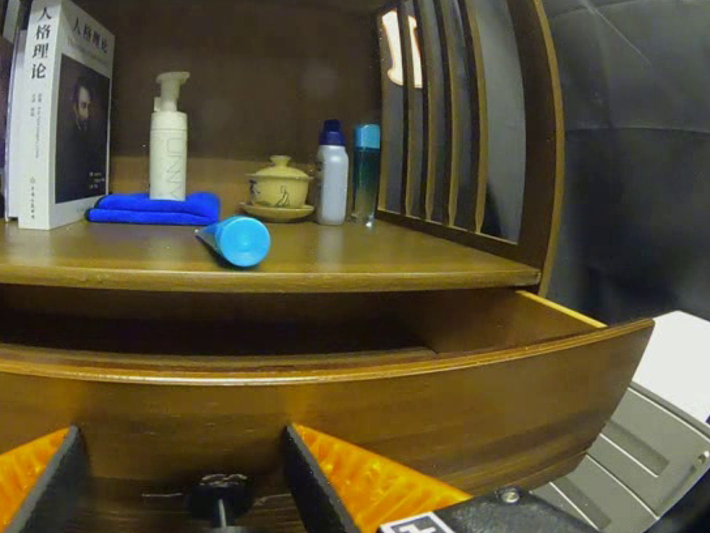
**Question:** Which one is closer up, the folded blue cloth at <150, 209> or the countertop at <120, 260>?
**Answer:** countertop

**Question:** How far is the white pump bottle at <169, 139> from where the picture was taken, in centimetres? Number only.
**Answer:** 42.3

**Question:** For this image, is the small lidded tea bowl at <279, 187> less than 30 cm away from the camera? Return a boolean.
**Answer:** False

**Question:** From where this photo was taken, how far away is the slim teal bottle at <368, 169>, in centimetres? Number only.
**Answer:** 53.5

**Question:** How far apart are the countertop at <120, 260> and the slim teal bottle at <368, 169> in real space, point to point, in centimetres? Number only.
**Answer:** 36.7

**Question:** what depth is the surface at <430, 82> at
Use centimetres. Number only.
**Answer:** 47.4

